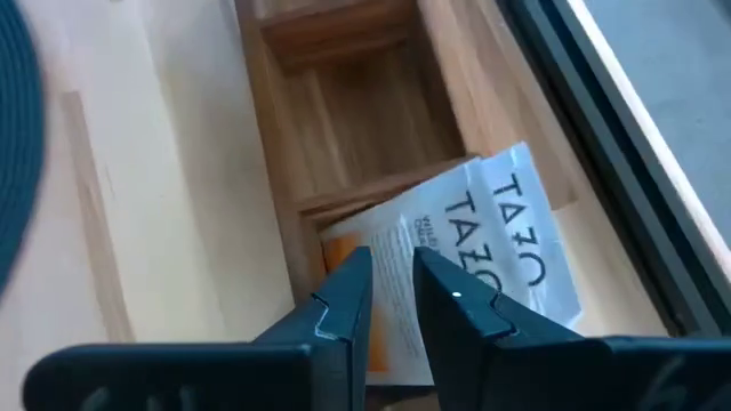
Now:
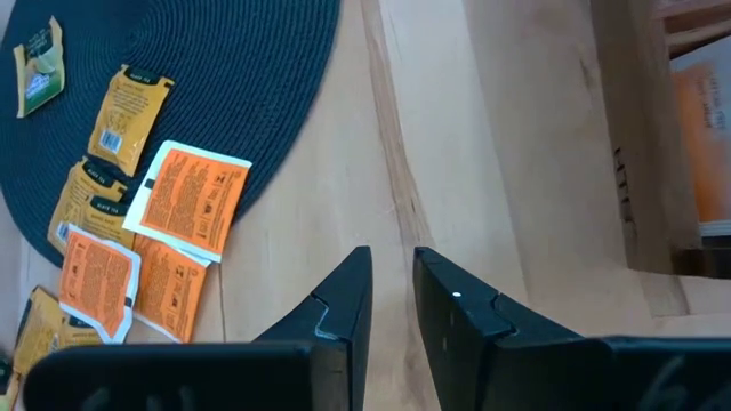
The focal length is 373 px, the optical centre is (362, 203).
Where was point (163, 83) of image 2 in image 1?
out of view
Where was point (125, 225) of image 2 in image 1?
out of view
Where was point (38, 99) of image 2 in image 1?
out of view
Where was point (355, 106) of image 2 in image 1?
[69, 273]
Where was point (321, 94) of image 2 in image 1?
[26, 260]
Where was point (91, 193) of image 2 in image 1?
out of view
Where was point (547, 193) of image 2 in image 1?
hidden
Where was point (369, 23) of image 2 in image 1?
[80, 176]
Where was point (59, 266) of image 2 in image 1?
out of view
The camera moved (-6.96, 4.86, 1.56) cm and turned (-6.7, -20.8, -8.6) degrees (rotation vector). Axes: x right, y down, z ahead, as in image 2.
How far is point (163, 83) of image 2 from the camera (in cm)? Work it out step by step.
Match in image 1: out of view, so can't triangulate
Depth by eye ≈ 27.0 cm
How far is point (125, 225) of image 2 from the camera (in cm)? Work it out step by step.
Match in image 1: out of view, so can't triangulate
Depth by eye ≈ 25.4 cm
